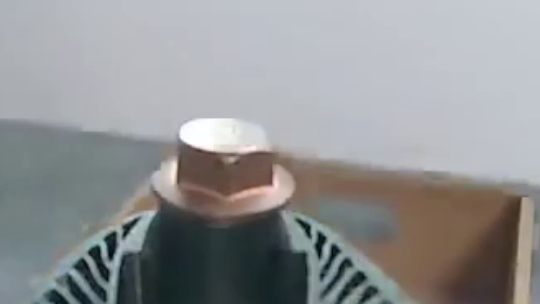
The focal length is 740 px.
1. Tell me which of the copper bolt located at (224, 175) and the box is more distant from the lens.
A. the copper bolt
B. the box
B
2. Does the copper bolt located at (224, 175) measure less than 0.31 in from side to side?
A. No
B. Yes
A
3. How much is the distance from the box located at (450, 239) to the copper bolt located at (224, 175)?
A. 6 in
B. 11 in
B
